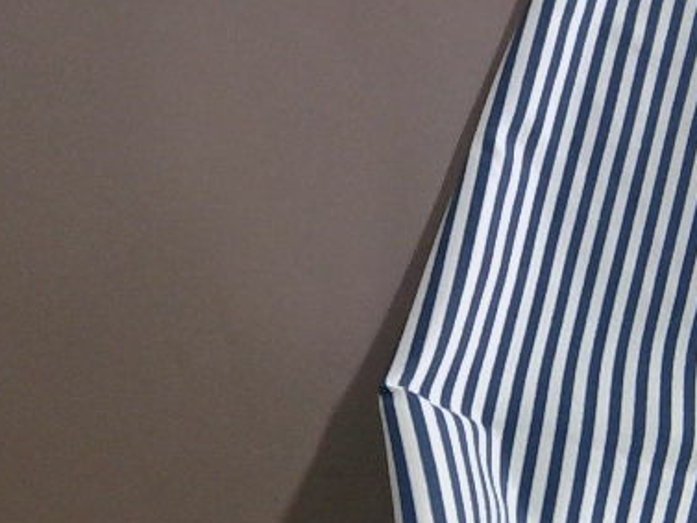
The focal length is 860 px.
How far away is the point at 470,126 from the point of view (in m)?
0.23

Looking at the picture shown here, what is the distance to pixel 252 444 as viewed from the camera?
0.713ft

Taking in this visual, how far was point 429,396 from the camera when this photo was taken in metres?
0.22

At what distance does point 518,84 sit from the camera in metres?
0.24

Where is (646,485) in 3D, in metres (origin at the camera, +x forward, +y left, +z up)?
(0.216, -0.076, -0.057)

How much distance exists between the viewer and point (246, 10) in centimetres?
23.7

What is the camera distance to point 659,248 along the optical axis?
0.23 meters

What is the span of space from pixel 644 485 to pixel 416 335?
0.229 feet

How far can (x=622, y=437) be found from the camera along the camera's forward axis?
219 millimetres

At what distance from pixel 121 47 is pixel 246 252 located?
0.209ft

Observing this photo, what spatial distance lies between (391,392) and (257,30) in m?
0.10

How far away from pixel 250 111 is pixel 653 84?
110mm

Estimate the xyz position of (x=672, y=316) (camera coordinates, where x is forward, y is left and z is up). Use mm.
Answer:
(229, -87, -15)

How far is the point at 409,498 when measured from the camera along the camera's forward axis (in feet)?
0.59

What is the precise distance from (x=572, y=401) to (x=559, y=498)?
25 millimetres

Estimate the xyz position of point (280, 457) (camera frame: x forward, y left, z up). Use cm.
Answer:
(21.7, 1.8, -5.0)

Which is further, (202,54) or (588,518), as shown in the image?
(202,54)

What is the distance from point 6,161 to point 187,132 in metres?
0.05

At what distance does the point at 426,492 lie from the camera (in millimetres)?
181

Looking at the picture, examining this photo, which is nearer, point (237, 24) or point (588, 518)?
point (588, 518)
